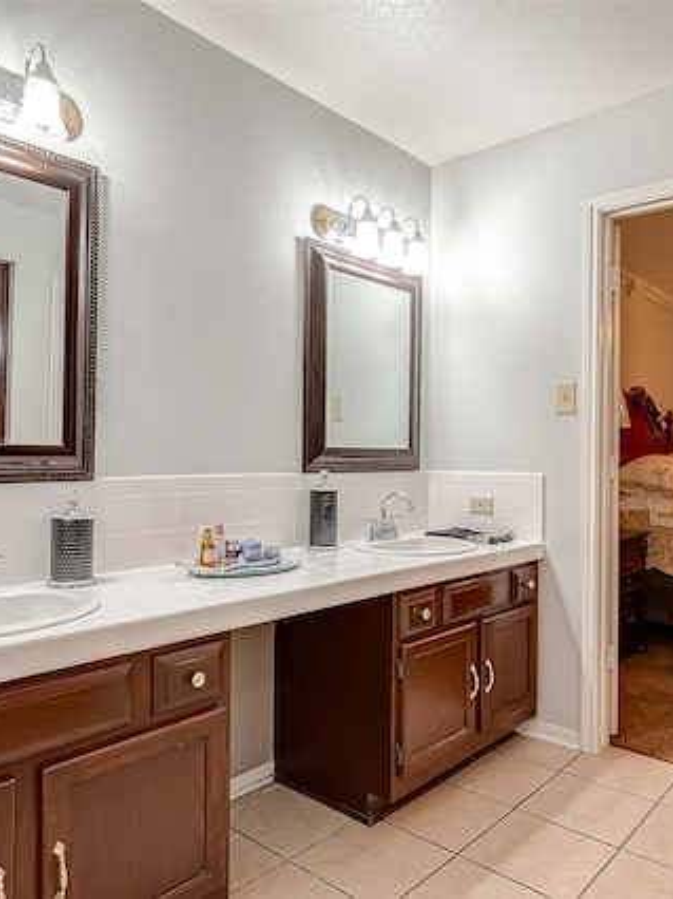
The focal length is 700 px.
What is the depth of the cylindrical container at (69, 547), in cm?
182.0
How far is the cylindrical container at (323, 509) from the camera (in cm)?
253.9
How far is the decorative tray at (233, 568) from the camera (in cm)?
198.5
